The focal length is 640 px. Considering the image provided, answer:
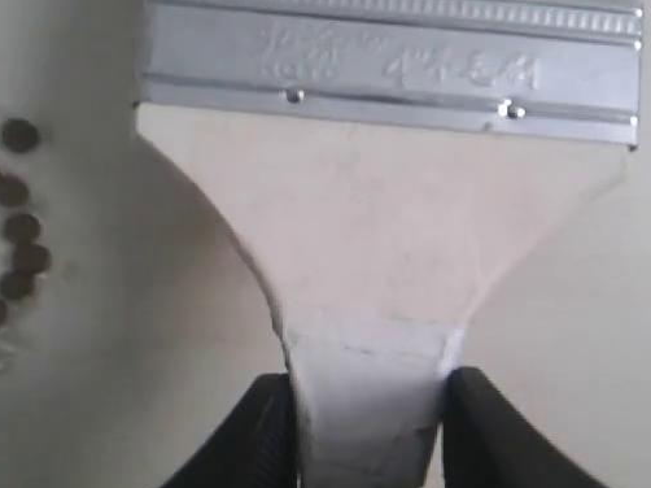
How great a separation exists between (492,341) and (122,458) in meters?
0.105

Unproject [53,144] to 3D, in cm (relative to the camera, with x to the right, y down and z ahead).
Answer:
(-6.6, -2.4, 16.1)

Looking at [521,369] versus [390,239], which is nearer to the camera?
[390,239]

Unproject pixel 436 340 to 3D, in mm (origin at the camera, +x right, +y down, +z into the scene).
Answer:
(17, 15, 97)

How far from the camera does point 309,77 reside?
0.319 feet

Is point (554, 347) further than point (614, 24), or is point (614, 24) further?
point (554, 347)

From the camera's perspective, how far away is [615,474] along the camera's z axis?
185 mm

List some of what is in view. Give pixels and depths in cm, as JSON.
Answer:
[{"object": "silver ferrule", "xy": [387, 66], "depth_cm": 9.7}, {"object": "paint brush", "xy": [387, 226], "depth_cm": 9.7}]

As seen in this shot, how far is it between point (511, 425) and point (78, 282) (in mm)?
121

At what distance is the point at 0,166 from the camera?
161 mm

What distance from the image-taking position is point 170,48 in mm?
99

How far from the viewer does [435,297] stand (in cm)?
9.7

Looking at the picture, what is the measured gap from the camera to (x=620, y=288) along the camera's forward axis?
0.177 meters

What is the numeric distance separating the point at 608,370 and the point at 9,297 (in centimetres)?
16.3

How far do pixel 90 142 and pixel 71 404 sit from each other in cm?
6.8

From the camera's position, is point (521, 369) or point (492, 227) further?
point (521, 369)

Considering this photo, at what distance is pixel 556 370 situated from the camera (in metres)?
0.179

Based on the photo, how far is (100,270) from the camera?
16.7 cm
